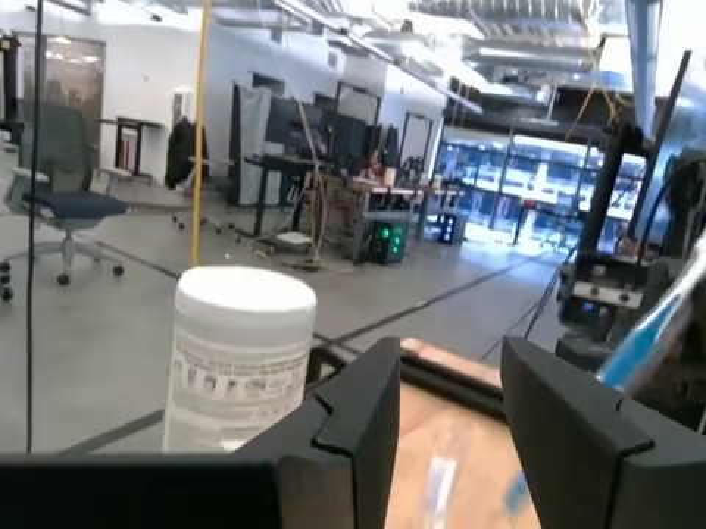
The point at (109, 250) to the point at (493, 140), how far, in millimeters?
Close to 4171 millimeters.
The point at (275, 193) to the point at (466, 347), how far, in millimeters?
Close to 3003 millimeters.
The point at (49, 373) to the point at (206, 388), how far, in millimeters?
Close to 2244 millimeters.
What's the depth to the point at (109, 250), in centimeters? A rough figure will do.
411 centimeters.
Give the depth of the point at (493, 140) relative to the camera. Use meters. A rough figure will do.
I'd estimate 5.56 meters.
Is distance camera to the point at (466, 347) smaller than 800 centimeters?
Yes.
